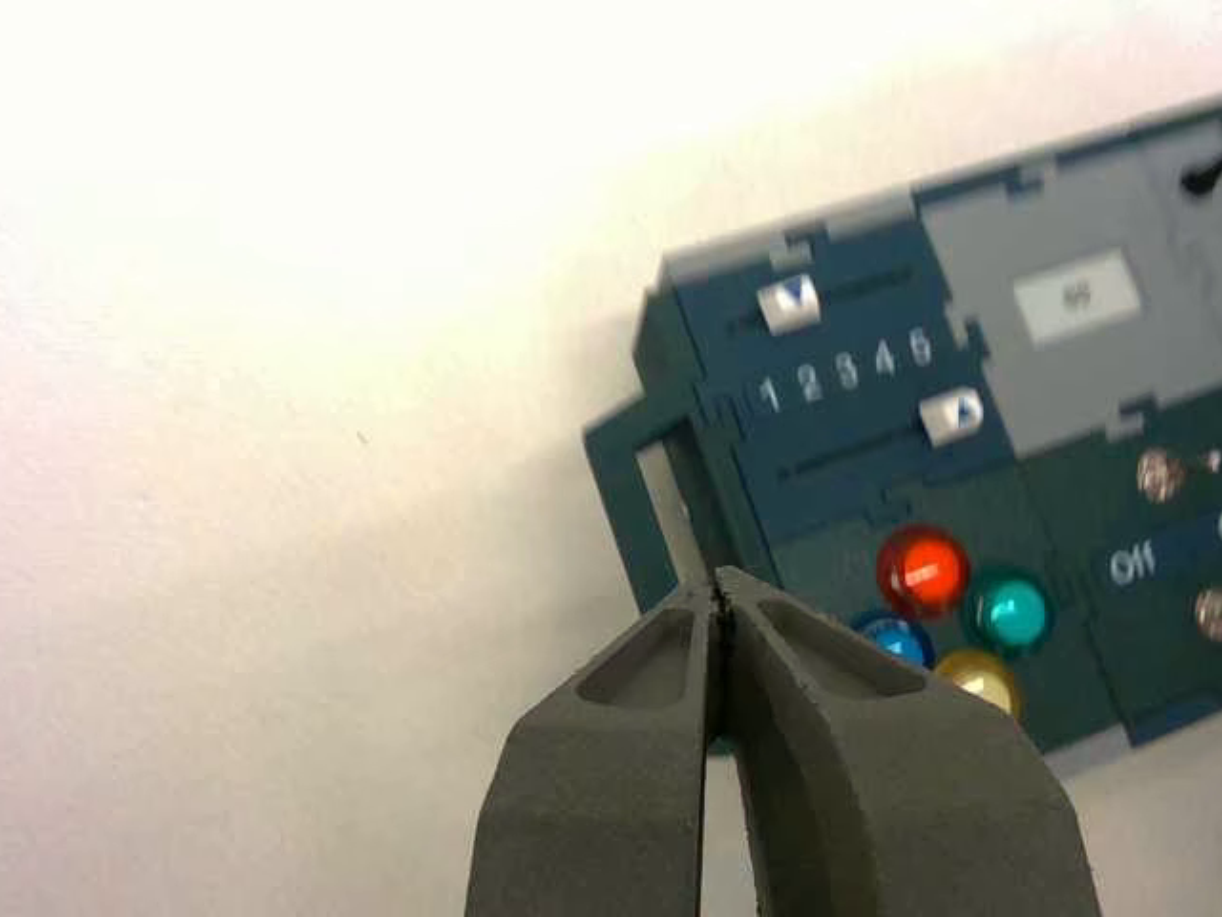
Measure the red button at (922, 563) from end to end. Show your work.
Actual size ≈ 3.1 cm
Endpoints: (922, 526), (922, 616)
Size in the image = 616 - 526 = 90 px
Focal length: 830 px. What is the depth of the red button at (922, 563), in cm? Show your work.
Depth = focal length × actual size / size in the image = 830 × 3.1 / 90 = 28.6 cm
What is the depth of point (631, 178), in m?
0.39
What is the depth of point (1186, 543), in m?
0.30
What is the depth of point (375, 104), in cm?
38.4
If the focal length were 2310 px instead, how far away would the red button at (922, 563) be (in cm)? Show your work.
Depth = focal length × actual size / size in the image = 2310 × 3.1 / 90 = 79.6 cm
